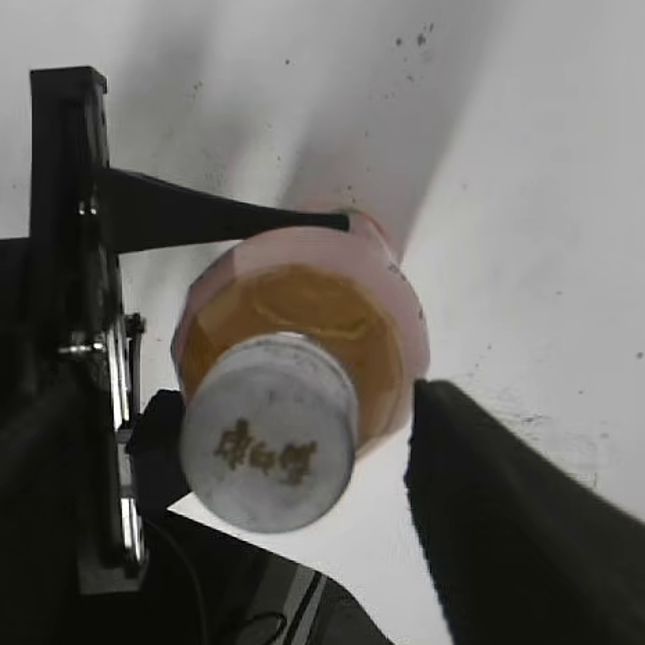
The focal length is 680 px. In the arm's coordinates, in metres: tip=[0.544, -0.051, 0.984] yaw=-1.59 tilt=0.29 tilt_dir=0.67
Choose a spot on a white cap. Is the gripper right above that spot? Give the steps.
White cap: pixel (271, 427)
Going straight down, the gripper lands at: (250, 434)
Gap right in the picture ≈ 0.004 m
Gap up in the picture ≈ 0.004 m
Picture right, in the arm's axes = (cos(yaw), sin(yaw)) = (cos(-1.59), sin(-1.59)) = (-0.019, -1.000)
Picture up, in the arm's axes = (-sin(yaw), cos(yaw)) = (1.000, -0.019)
Move = gap right × picture right + gap up × picture up = 0.004 × (-0.019, -1.000) + 0.004 × (1.000, -0.019) = (0.004, -0.004) m
Target = tip + move = (0.544, -0.051) + (0.004, -0.004) = (0.548, -0.055) m
Distance to move = √(0.004² + (-0.004)²) = 0.006 m
Lined up (within 0.02 m)? 0.006 < 0.02, so yes
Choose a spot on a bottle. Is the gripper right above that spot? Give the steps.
Bottle: pixel (301, 353)
Going straight down, the gripper lands at: (250, 434)
Gap right in the picture ≈ 0.008 m
Gap up in the picture ≈ 0.014 m
Picture right, in the arm's axes = (cos(yaw), sin(yaw)) = (cos(-1.59), sin(-1.59)) = (-0.019, -1.000)
Picture up, in the arm's axes = (-sin(yaw), cos(yaw)) = (1.000, -0.019)
Move = gap right × picture right + gap up × picture up = 0.008 × (-0.019, -1.000) + 0.014 × (1.000, -0.019) = (0.014, -0.008) m
Target = tip + move = (0.544, -0.051) + (0.014, -0.008) = (0.558, -0.059) m
Distance to move = √(0.014² + (-0.008)²) = 0.016 m
Lined up (within 0.02 m)? 0.016 < 0.02, so yes
